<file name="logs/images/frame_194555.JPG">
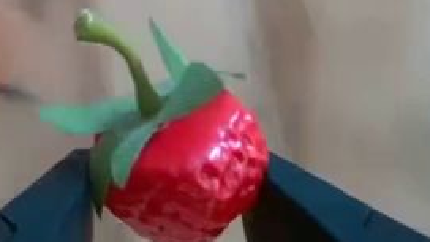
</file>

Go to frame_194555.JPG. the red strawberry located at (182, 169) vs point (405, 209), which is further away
Point (405, 209)
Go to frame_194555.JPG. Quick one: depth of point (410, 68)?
Roughly 5.6 inches
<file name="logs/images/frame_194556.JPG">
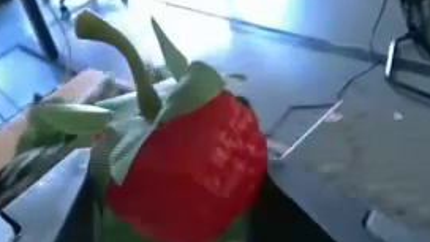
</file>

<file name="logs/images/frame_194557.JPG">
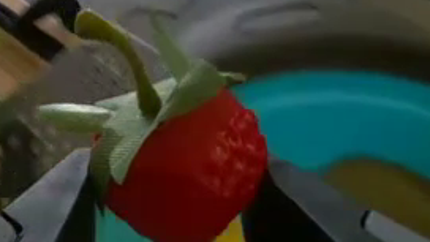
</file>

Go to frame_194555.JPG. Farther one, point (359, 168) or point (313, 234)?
Point (359, 168)
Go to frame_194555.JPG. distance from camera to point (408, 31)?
Roughly 5.5 inches
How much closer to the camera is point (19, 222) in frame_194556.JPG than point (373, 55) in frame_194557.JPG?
5.6 inches
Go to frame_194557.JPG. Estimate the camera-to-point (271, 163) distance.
Roughly 3.8 inches
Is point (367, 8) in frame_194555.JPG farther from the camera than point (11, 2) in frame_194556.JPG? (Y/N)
N
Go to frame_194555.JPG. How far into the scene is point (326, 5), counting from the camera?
Roughly 5.5 inches
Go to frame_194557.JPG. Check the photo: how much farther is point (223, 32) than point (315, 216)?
Roughly 5.3 inches
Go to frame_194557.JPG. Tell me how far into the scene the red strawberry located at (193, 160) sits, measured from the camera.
Roughly 3.4 inches
